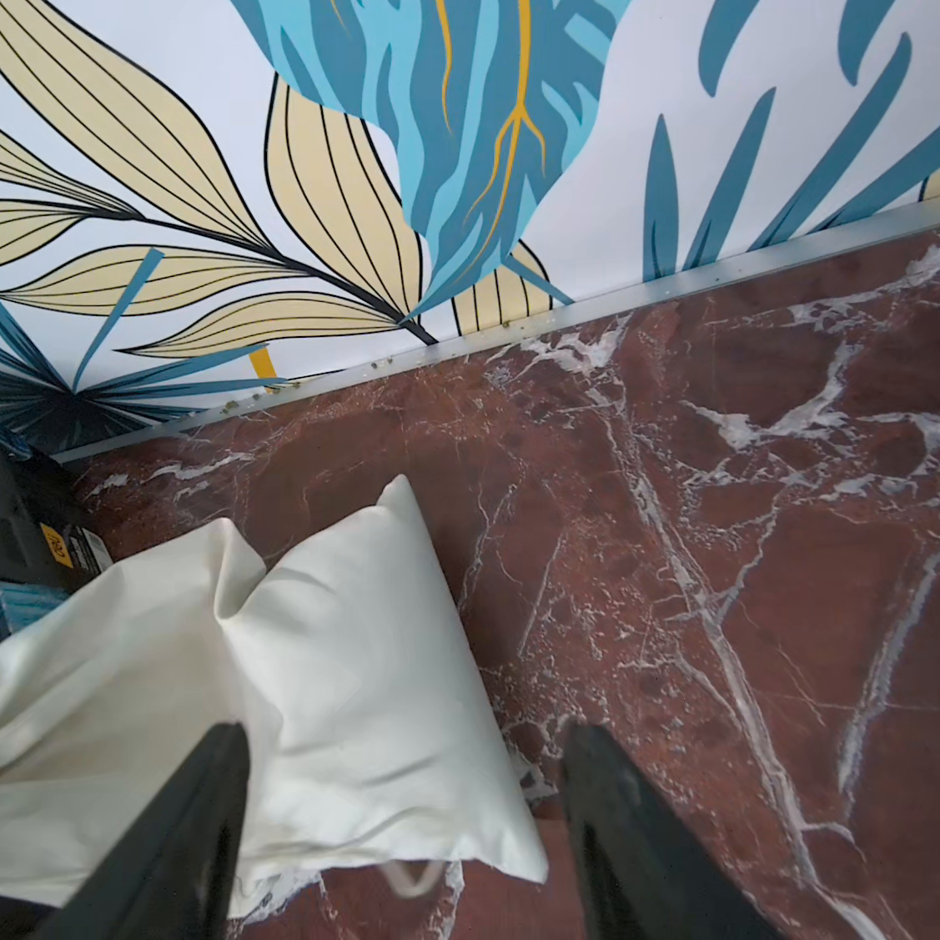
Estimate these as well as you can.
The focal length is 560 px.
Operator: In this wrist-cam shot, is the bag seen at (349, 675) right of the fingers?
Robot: no
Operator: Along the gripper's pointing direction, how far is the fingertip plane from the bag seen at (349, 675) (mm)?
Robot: Approx. 116 mm.
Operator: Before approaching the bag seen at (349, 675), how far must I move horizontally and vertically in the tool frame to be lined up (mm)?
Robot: 25 mm to the left, 114 mm down.
